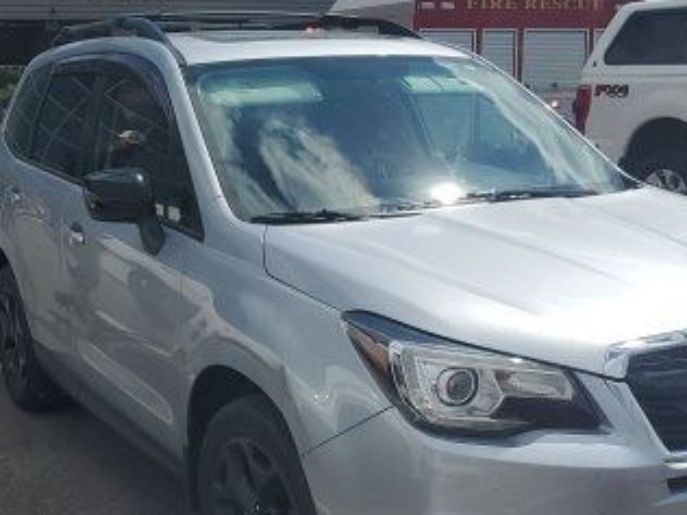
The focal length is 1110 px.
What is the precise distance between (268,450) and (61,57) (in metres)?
2.74

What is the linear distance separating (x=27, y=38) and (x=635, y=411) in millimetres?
34206

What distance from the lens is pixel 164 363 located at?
3606 mm

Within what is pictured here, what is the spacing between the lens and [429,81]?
4219 millimetres

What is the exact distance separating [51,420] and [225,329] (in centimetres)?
256

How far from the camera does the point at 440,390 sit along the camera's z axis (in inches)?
102

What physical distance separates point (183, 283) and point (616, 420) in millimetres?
1487

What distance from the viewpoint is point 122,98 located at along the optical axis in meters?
4.24

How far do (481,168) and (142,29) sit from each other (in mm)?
1475

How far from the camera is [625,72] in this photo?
9901mm

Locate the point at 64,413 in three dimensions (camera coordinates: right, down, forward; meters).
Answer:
(-1.40, 0.78, 5.50)

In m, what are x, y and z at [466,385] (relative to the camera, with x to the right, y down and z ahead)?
(0.29, 0.30, 2.59)

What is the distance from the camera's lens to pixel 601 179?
13.5 ft

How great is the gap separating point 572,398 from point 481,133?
1.70m

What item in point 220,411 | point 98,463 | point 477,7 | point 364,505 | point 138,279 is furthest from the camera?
point 477,7

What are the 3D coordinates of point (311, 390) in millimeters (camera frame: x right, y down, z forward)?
(-80, 336, 2788)

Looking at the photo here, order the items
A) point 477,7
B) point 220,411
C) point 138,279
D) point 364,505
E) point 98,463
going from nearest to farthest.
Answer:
point 364,505
point 220,411
point 138,279
point 98,463
point 477,7

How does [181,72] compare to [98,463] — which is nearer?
[181,72]

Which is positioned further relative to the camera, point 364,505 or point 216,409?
point 216,409

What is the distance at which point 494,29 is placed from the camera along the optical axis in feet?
71.0

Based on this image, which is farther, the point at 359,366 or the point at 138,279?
the point at 138,279

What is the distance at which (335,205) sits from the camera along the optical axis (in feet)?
11.3

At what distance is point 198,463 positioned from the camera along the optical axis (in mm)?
3380
